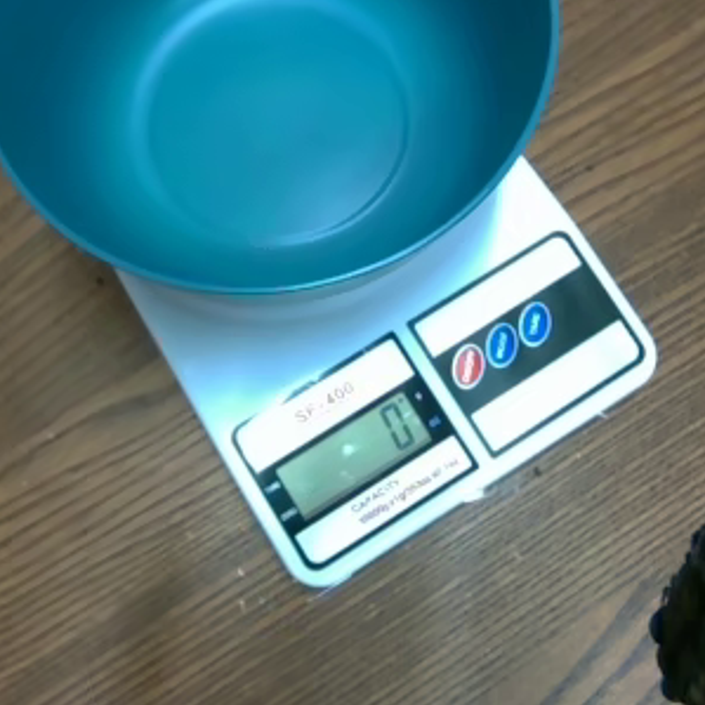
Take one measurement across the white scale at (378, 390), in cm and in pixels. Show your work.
Physical size ≈ 15.2 cm
Edge pixels: (213, 438), (579, 228)
Size in pixels = √((579 − 213)² + (438 − 228)²) = 422 px
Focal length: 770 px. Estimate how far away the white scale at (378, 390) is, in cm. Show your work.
Distance = focal length × physical size / size in pixels = 770 × 15.2 / 422 = 27.7 cm
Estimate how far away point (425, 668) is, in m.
0.261
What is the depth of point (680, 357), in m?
0.287
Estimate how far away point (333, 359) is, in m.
0.270
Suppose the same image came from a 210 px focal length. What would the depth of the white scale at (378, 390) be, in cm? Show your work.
Distance = focal length × physical size / size in pixels = 210 × 15.2 / 422 = 7.6 cm
